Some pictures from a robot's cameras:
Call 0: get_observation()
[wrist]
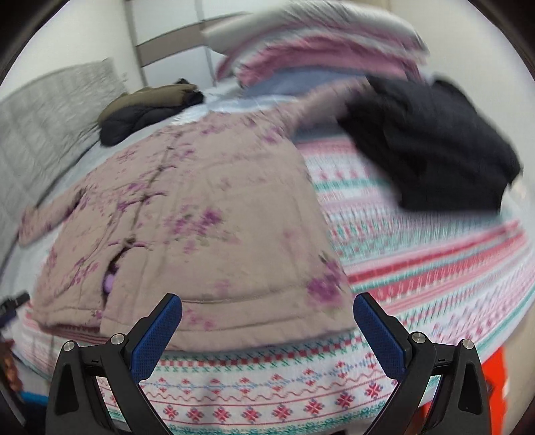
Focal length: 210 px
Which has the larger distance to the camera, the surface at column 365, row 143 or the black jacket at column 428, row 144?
The surface at column 365, row 143
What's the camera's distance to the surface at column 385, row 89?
239 mm
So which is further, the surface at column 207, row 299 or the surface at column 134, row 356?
The surface at column 207, row 299
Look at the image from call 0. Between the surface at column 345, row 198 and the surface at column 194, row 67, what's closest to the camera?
The surface at column 345, row 198
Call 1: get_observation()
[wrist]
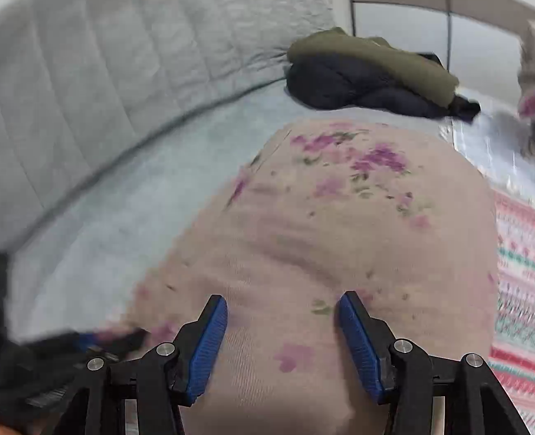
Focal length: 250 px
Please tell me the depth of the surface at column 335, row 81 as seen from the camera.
605 mm
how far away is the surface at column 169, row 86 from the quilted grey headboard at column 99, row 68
203 mm
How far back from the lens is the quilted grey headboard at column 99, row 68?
407 mm
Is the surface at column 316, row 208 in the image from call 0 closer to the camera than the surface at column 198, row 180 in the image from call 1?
Yes
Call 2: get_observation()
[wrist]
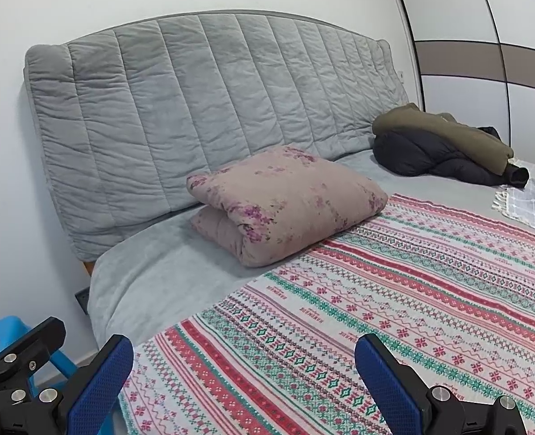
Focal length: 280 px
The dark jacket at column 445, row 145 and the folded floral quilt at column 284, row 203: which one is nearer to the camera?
The folded floral quilt
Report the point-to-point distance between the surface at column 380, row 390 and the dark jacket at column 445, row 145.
935 mm
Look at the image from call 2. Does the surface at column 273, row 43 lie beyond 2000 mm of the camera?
No
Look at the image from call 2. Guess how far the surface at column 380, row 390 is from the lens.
78 mm
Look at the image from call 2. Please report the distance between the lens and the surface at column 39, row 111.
438 mm
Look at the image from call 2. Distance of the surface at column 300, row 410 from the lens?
220 mm
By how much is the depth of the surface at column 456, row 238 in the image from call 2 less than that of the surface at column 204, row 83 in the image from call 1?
185 mm
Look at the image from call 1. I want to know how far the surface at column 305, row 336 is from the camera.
101 mm
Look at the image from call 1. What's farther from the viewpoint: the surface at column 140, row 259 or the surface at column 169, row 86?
The surface at column 169, row 86
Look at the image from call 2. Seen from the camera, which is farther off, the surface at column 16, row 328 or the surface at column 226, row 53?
The surface at column 226, row 53
